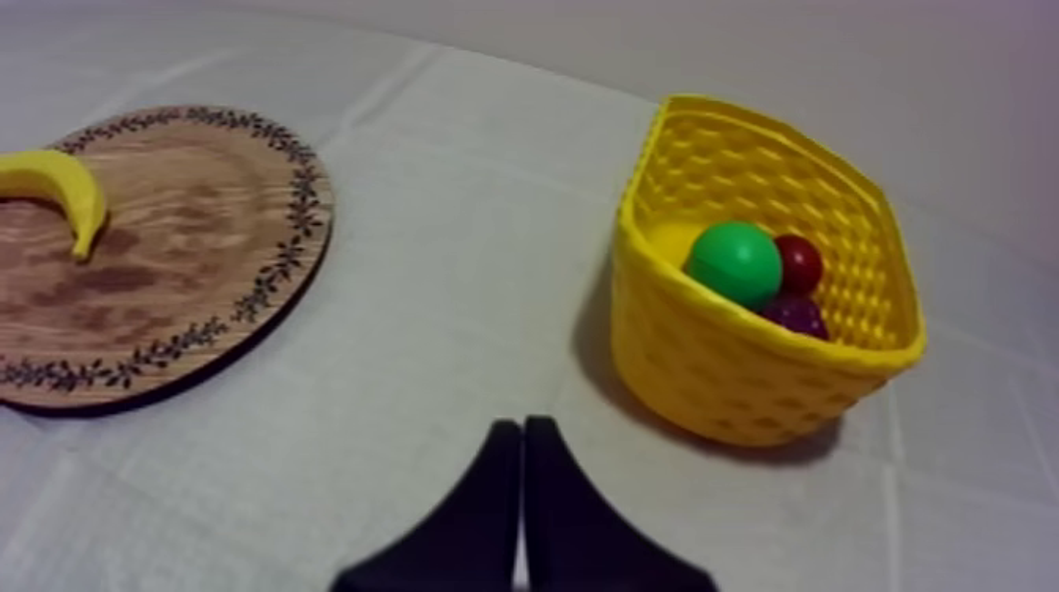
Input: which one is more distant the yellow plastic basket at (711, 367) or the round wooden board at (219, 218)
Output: The round wooden board.
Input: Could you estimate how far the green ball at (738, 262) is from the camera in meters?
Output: 0.369 metres.
